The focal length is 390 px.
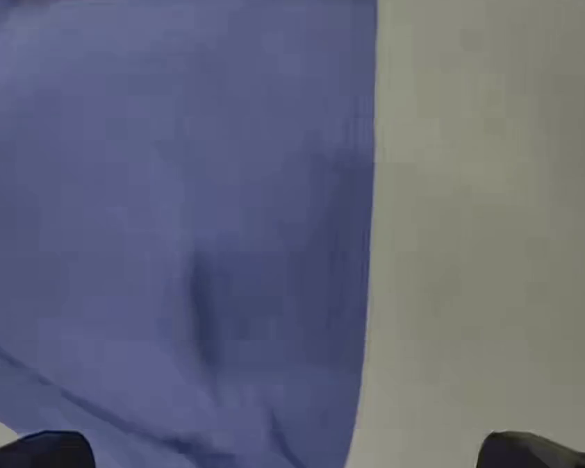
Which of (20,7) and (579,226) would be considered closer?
(579,226)

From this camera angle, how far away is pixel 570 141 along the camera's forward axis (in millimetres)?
267

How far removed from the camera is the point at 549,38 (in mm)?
316

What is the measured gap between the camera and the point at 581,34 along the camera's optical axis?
1.069 feet

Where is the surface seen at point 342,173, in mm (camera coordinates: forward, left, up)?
(272, -35, 43)

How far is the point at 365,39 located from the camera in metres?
0.304

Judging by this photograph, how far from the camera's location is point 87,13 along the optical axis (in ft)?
1.065

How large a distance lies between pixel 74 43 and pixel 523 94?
1.331ft

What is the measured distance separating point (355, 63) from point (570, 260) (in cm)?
22.7

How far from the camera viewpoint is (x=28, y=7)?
0.340 metres

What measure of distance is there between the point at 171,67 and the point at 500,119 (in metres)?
0.267

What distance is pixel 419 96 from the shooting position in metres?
0.280

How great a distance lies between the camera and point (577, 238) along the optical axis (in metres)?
0.255

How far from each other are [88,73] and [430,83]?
11.40 inches

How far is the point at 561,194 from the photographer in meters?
0.260

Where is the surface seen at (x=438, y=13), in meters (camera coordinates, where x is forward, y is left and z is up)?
(0.316, -0.136, 0.206)

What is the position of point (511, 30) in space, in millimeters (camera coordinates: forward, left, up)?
(315, -213, 200)

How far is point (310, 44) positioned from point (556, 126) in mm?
214

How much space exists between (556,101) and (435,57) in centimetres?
11.5
